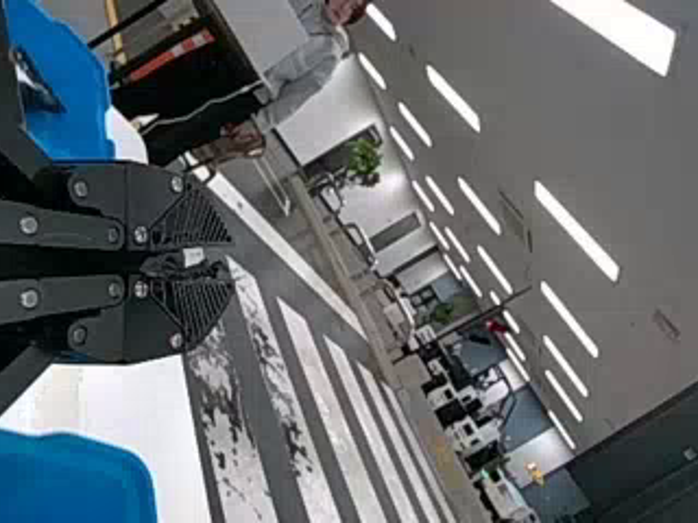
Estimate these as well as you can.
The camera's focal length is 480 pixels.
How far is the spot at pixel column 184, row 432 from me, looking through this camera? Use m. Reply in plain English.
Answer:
The spot at pixel column 184, row 432 sits 0.55 m from the camera.
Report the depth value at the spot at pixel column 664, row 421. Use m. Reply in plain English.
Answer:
From the viewpoint of this photo, the spot at pixel column 664, row 421 is 1.35 m away.
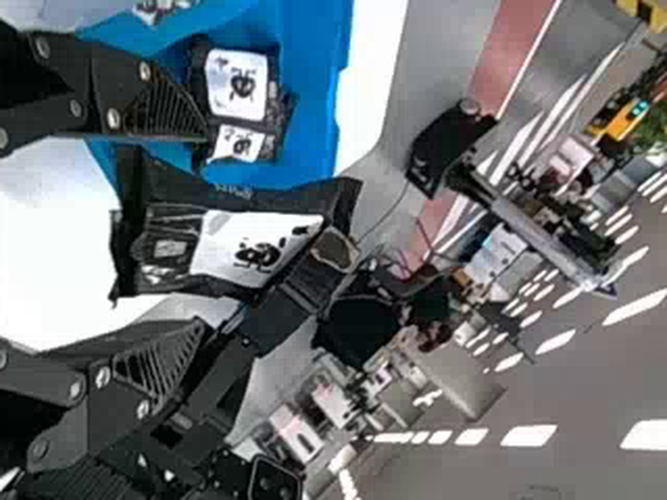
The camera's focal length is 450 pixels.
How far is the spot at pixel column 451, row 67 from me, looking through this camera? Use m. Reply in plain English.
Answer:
The spot at pixel column 451, row 67 sits 2.72 m from the camera.
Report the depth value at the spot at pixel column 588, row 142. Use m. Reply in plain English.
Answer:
From the viewpoint of this photo, the spot at pixel column 588, row 142 is 8.73 m away.
